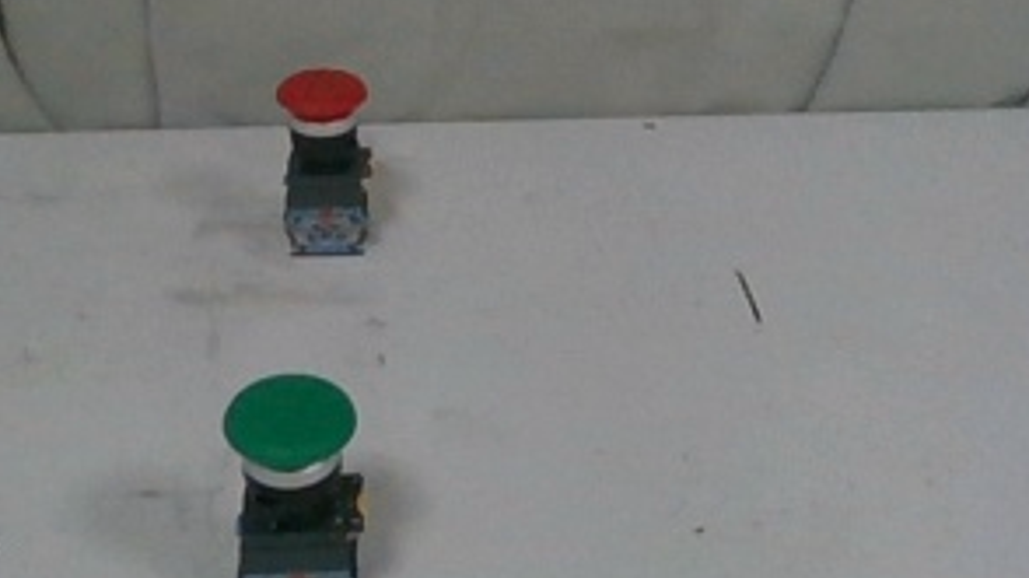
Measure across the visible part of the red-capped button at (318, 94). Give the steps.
Actual size ≈ 3.6 cm
Opposite edges: (278, 94), (365, 94)
Apparent size = 365 - 278 = 87 px
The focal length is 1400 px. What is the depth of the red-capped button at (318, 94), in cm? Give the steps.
Distance from the camera = focal length × actual size / apparent size = 1400 × 3.6 / 87 = 57.9 cm
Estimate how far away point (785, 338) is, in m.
0.559
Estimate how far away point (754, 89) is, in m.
0.705
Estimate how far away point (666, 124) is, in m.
0.708
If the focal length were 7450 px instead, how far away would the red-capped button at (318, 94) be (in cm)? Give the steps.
Distance from the camera = focal length × actual size / apparent size = 7450 × 3.6 / 87 = 308.3 cm
